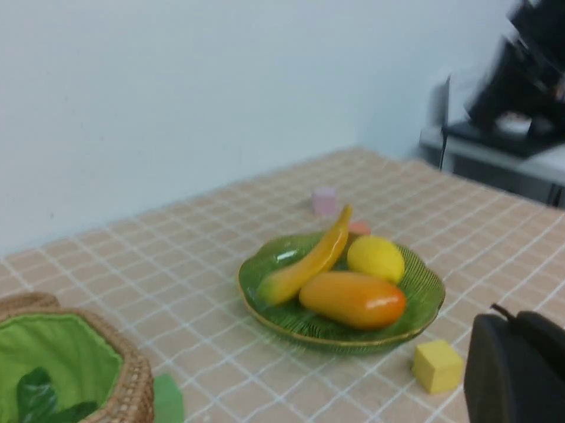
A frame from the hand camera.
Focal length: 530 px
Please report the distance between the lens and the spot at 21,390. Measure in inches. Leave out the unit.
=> 17.0
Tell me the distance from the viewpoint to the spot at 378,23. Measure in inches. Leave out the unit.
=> 45.2
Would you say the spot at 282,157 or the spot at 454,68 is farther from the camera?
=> spot at 454,68
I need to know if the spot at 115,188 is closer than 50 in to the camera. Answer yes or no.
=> Yes
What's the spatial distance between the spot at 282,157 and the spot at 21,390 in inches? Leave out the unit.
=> 28.5
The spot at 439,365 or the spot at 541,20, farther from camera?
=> spot at 439,365
